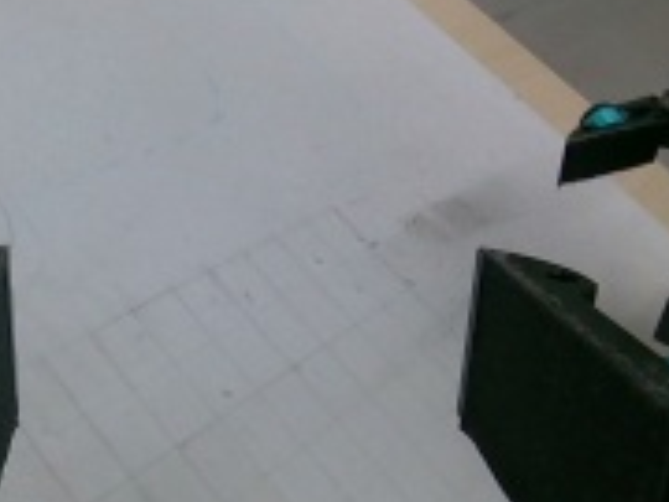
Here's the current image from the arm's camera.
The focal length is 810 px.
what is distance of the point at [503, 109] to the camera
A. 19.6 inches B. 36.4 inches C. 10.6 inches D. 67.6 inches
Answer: A
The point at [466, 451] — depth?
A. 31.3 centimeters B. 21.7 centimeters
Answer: A
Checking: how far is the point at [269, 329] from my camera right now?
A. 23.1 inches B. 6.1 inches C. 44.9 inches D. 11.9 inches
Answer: D
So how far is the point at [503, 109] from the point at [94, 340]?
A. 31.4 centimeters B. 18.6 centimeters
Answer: A
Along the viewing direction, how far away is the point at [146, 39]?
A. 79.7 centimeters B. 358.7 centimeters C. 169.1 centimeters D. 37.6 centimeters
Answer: D
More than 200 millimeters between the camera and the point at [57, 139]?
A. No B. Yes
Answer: B
